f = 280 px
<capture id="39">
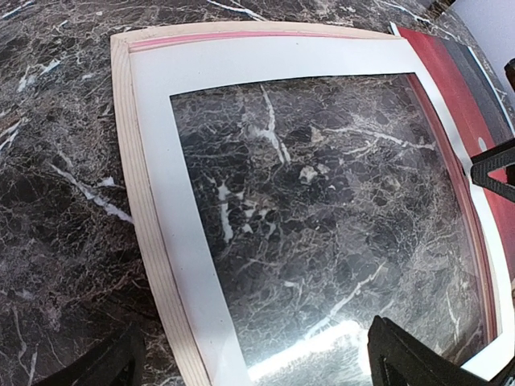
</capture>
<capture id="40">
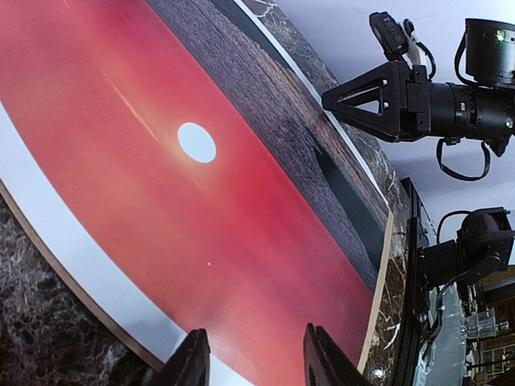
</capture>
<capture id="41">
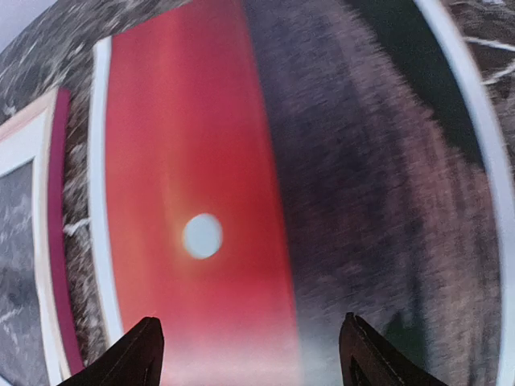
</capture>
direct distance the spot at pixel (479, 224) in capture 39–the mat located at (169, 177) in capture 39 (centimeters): 33.8
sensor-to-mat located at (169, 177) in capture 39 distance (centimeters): 17.7
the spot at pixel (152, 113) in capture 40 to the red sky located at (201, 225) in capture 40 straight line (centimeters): 6.6
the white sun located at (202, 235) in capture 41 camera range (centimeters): 16.8
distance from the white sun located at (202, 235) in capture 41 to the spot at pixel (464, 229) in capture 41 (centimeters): 15.9
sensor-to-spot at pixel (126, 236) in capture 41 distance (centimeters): 18.4
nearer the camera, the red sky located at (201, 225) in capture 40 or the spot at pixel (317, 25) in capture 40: red sky located at (201, 225) in capture 40
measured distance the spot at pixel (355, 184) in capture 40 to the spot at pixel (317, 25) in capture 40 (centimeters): 31.2
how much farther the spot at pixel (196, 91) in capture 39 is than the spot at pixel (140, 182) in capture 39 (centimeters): 4.5
